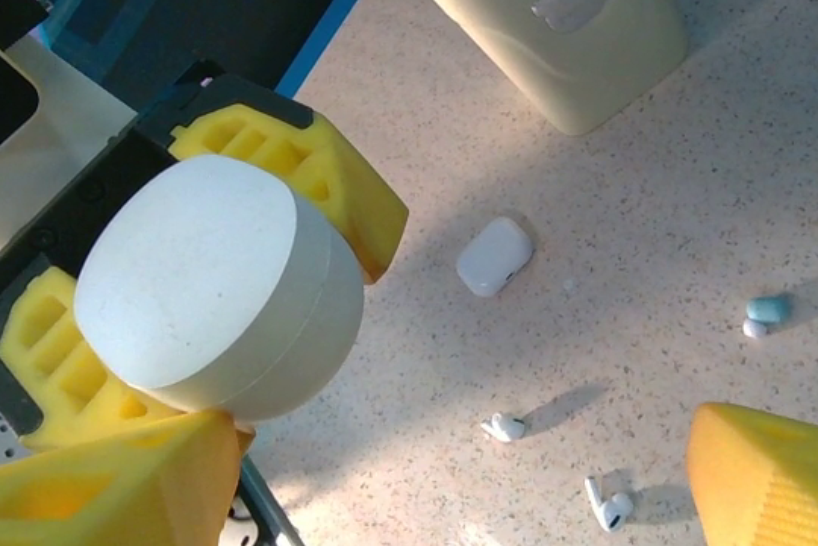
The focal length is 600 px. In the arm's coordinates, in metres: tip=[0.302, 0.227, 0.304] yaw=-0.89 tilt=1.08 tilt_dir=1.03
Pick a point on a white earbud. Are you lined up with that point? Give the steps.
White earbud: at (611, 511)
Going straight down, the gripper lands at: (760, 514)
Error right in the image ~ -0.077 m
Error up in the image ~ 0.004 m
Image right, in the arm's axes = (cos(yaw), sin(yaw)) = (cos(-0.89), sin(-0.89)) = (0.629, -0.777)
Image up, in the arm's axes = (-sin(yaw), cos(yaw)) = (0.777, 0.629)
Move = error right * image right + error up * image up = -0.077 * (0.629, -0.777) + 0.004 * (0.777, 0.629) = (-0.045, 0.062) m
Goal = tip + move = (0.302, 0.227) + (-0.045, 0.062) = (0.257, 0.289) m
Distance to move = sqrt((-0.045)**2 + 0.062**2) = 0.077 m
Lined up (within 0.02 m)? 0.077 >= 0.02, so no
